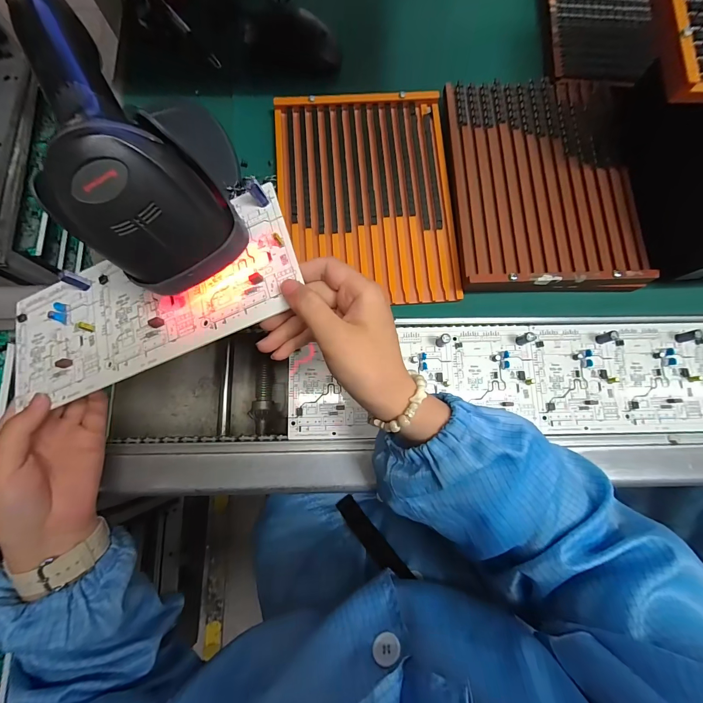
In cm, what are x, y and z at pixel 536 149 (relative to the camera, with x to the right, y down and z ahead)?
(19.7, -21.4, 35.6)

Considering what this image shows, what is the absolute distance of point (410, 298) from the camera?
0.34 m

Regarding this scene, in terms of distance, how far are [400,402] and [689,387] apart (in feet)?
1.11

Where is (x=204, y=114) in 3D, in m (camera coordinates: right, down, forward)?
(-0.167, -0.269, 0.380)

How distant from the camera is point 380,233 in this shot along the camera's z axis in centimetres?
34.9

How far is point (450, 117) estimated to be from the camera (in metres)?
0.36

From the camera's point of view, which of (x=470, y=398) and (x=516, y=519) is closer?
(x=516, y=519)

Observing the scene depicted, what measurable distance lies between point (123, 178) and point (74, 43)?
0.11m

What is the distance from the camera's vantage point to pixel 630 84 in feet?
1.19

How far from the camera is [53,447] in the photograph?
0.891ft

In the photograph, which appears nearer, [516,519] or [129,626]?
[516,519]

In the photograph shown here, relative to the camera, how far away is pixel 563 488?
254 millimetres

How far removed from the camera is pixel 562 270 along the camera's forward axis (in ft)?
1.07

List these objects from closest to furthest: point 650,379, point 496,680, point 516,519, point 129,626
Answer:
point 496,680
point 516,519
point 129,626
point 650,379

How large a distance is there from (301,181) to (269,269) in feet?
0.54

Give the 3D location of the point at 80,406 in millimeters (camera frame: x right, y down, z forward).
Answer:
(-230, 47, 284)

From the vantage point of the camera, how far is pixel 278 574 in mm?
437

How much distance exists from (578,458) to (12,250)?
664 mm

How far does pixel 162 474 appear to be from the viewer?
1.051 ft

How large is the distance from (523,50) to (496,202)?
235mm

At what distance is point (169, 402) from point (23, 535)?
0.21 meters

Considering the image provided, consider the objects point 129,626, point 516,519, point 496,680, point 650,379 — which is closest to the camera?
point 496,680

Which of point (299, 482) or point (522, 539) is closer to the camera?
point (522, 539)
